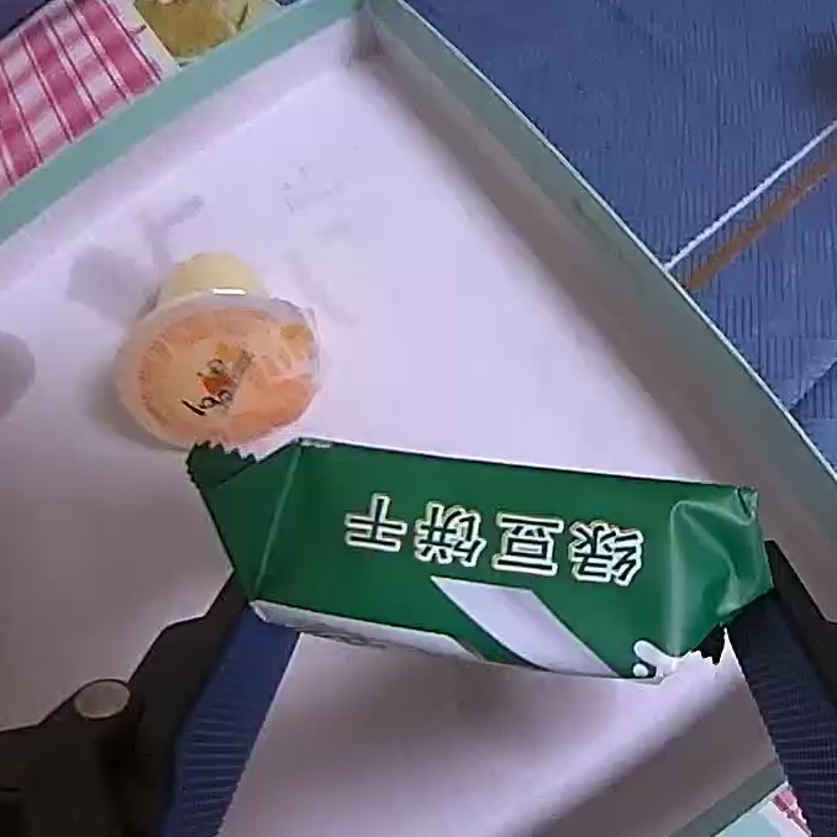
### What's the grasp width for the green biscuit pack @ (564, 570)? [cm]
2.5 centimetres

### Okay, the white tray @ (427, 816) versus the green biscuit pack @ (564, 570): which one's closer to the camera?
The green biscuit pack

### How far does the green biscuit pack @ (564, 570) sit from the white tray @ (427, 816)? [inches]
3.7 inches

